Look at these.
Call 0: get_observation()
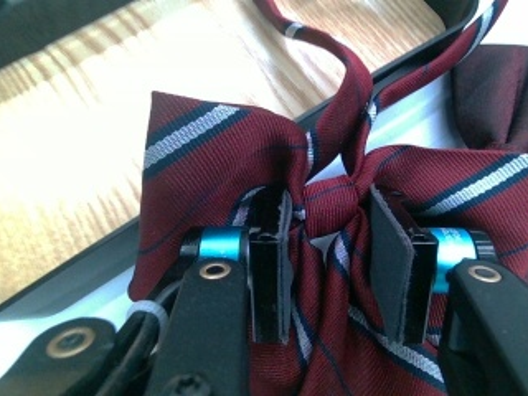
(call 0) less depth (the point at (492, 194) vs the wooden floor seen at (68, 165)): the point at (492, 194)
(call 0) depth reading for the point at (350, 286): 89mm
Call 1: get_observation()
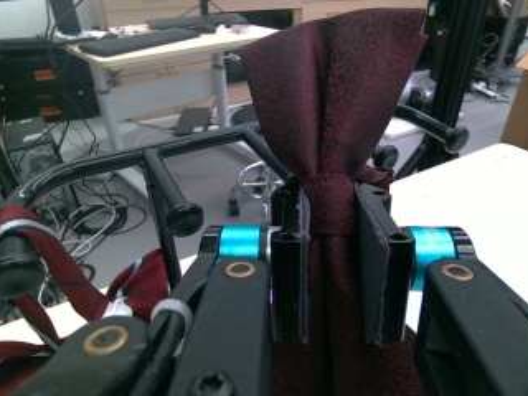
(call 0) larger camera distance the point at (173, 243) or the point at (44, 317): the point at (44, 317)
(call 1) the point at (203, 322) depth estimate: 56mm
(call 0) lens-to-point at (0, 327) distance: 131mm
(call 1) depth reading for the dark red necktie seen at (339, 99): 86mm
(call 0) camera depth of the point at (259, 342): 78mm
